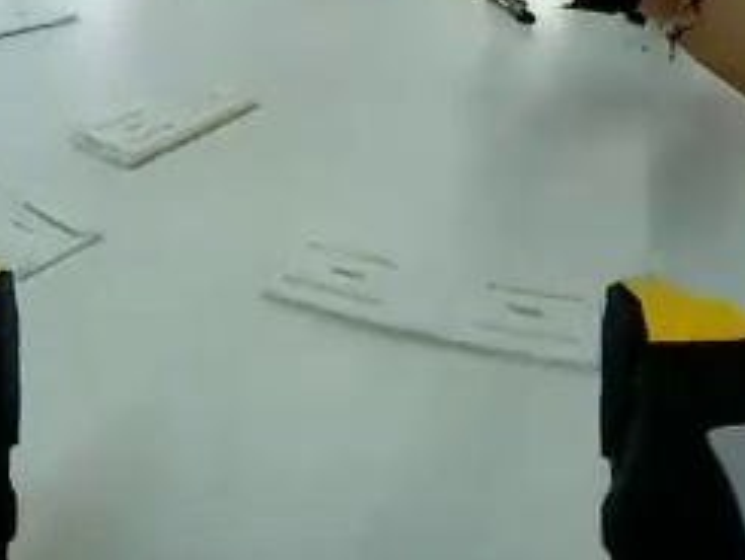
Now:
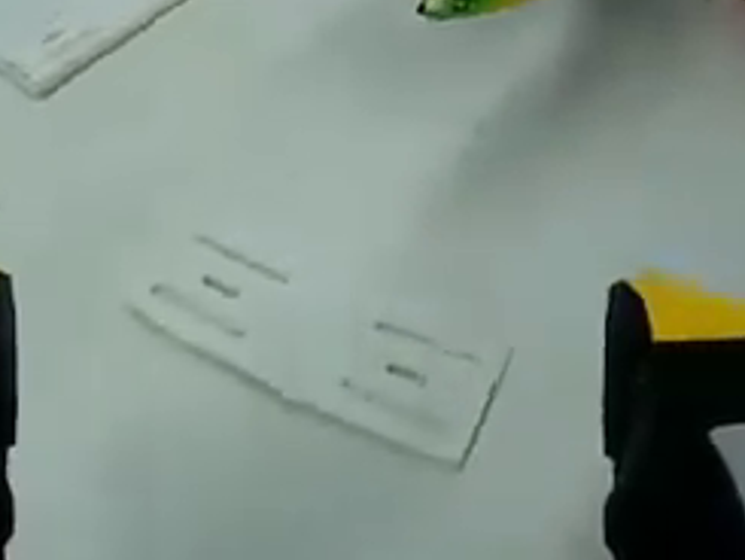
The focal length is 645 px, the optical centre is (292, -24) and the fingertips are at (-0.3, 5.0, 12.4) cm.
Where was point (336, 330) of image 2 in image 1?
[456, 292]
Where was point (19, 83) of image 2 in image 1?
[108, 156]
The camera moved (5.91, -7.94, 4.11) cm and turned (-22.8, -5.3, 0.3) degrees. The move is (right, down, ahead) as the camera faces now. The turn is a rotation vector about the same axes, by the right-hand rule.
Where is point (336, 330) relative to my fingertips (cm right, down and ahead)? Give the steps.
Same point in image 1: (456, 292)
Lens distortion: noticeable, but triangulation still works here
With the camera's turn undone = (456, 292) rotated by (22.8, 5.3, -0.3) degrees = (502, 16)
Shift in y = 16 - 330 = -314 px
Pixels from centre = 16 - (-24) = 40 px
Depth = (focal length · move down - pixels from centre · move ahead) / shift = (645 · (-7.94) - 40 · 4.11) / (-314) = (-5121.3 - 164.4) / (-314) = -5285.7 / (-314) = 16.8 cm
Right of the camera ≈ 1.3 cm
Down from the camera ≈ 10.3 cm
From the fingertips = (right, down, depth) - fingertips = (1.3, 10.3, 16.8) - (-0.3, 5.0, 12.4) = (1.6, 5.3, 4.4) cm
Between the fingers? no
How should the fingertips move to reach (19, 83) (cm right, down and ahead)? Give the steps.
Same point in image 1: (108, 156)
Lens distortion: noticeable, but triangulation still works here
With the camera's turn undone = (108, 156) rotated by (22.8, 5.3, -0.3) degrees = (176, -106)
Shift in y = -106 - 83 = -189 px
Pixels from centre = -106 - (-24) = -82 px
Depth = (focal length · move down - pixels from centre · move ahead) / shift = (645 · (-7.94) - (-82) · 4.11) / (-189) = (-5121.3 - (-337.02)) / (-189) = -4784.28 / (-189) = 25.3 cm
Right of the camera ≈ -11.5 cm
Down from the camera ≈ 4.5 cm
From the fingertips = (right, down, depth) - fingertips = (-11.5, 4.5, 25.3) - (-0.3, 5.0, 12.4) = (-11.2, -0.5, 12.9) cm
Between the fingers? no
